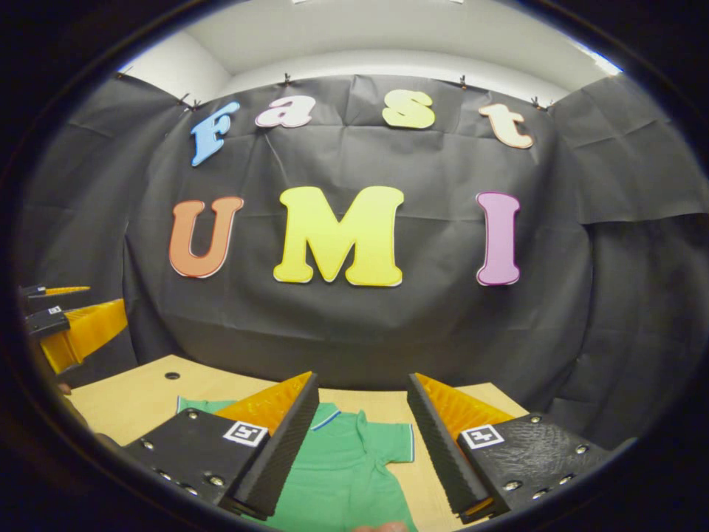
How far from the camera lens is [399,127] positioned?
2.384 feet

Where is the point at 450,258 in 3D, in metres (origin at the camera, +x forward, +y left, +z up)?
(0.616, -0.264, 0.025)

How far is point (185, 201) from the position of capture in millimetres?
693

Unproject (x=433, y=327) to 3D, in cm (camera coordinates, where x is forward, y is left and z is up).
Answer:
(60.3, -21.3, -19.0)

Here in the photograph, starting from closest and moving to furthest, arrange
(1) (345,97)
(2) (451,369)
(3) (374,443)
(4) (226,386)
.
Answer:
(3) (374,443)
(4) (226,386)
(2) (451,369)
(1) (345,97)

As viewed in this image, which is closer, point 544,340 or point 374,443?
point 374,443

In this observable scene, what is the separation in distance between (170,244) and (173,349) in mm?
435

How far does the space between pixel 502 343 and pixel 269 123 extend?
119.9 cm

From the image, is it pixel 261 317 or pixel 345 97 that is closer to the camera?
pixel 261 317

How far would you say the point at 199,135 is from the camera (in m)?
0.757

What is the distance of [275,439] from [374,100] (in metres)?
1.105

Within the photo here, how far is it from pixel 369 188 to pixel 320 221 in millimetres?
183

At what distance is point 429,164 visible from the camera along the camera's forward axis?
2.268ft

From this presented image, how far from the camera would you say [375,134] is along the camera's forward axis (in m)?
0.720

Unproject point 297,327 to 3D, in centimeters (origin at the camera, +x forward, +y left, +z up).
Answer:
(62.3, 15.9, -19.1)

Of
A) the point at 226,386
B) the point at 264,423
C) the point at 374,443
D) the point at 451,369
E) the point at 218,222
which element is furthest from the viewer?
the point at 218,222

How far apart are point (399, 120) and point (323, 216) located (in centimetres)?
54.0

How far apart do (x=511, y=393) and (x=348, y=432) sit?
56.8 centimetres

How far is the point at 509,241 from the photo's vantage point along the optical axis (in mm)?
603

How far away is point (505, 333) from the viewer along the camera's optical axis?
0.585 m

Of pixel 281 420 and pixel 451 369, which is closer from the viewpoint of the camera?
pixel 281 420

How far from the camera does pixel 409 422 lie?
17.00 inches

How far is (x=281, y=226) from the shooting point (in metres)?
0.665
